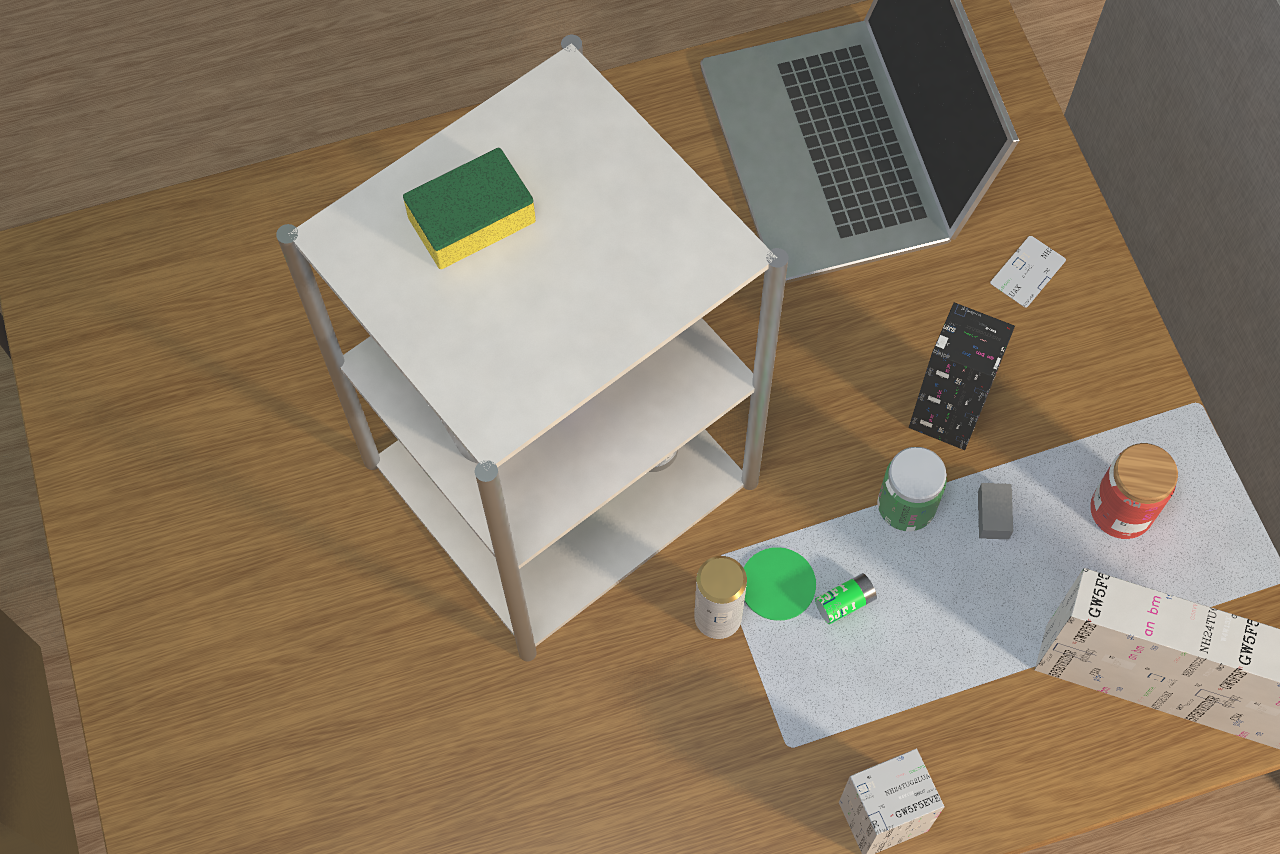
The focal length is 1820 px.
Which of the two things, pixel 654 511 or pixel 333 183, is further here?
pixel 333 183

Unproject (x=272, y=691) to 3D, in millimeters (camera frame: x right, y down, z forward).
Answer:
(-405, 291, 2008)

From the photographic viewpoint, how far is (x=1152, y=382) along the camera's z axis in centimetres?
214.9

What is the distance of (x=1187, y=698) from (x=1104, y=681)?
88 millimetres

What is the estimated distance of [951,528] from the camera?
207.7 centimetres

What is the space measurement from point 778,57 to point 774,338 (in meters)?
0.70

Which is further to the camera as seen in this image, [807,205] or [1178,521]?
[807,205]

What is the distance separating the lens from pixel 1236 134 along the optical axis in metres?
2.31

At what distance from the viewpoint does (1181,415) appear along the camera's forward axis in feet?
6.99

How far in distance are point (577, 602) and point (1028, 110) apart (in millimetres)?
860

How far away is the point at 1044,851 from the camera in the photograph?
265.2cm

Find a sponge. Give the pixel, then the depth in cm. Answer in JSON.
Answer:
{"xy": [469, 208], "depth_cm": 159.3}

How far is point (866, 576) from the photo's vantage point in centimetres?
202.2

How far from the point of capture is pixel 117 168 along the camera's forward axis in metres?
3.13

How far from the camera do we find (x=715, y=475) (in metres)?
2.10

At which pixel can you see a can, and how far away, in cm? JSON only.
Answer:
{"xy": [720, 597], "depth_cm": 190.6}

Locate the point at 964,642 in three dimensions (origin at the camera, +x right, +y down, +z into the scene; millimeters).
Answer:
(360, 239, 2023)

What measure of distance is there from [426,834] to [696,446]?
0.53 meters

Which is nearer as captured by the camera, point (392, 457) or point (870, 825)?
point (870, 825)
